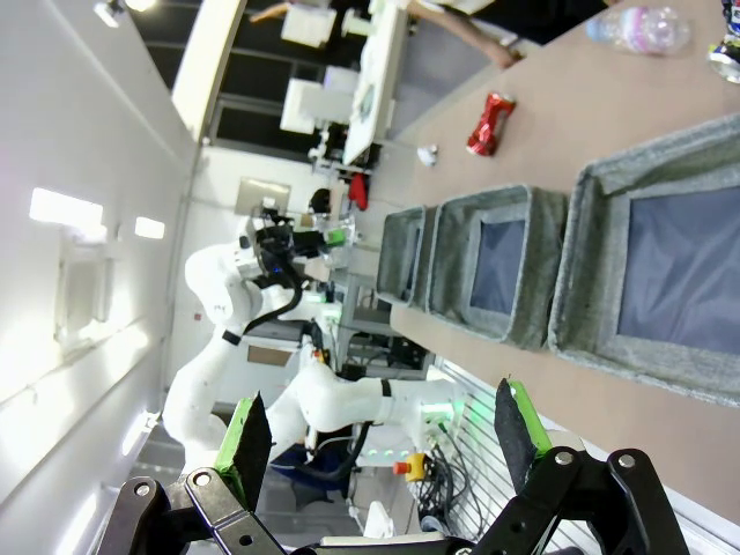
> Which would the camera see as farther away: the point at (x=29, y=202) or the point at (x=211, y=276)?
I think the point at (x=29, y=202).
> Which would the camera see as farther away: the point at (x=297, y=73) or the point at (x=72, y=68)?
I think the point at (x=297, y=73).
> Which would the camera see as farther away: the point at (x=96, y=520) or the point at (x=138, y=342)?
I think the point at (x=138, y=342).
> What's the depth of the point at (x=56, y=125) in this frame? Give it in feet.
About 6.6 ft from the camera.
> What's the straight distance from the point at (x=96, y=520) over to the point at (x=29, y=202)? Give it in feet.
About 8.4 ft apart.
